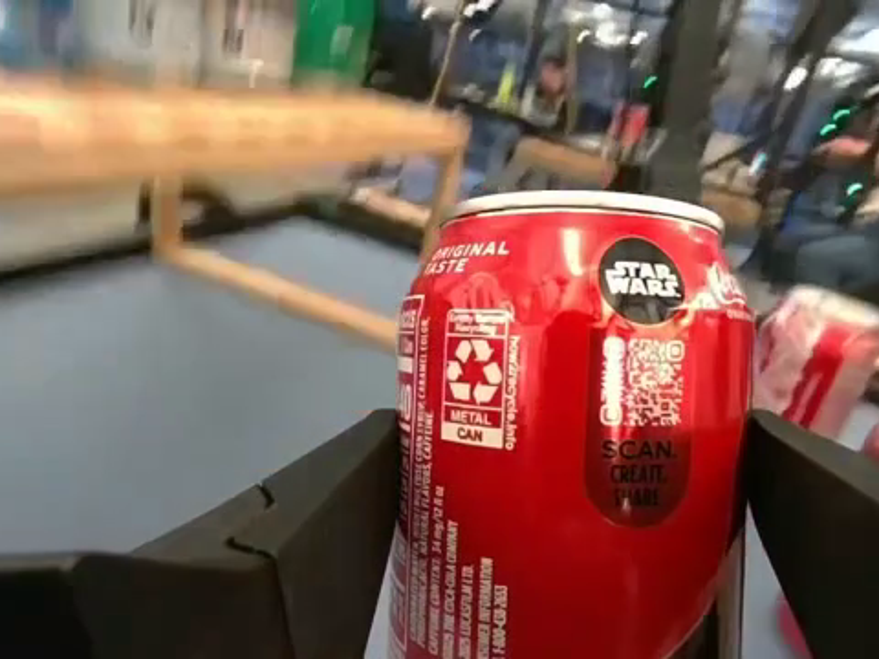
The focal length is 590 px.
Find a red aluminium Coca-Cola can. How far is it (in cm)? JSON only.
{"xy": [575, 321], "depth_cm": 8.3}
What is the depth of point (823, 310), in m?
0.346
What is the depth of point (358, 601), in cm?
8.3
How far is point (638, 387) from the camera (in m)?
0.084
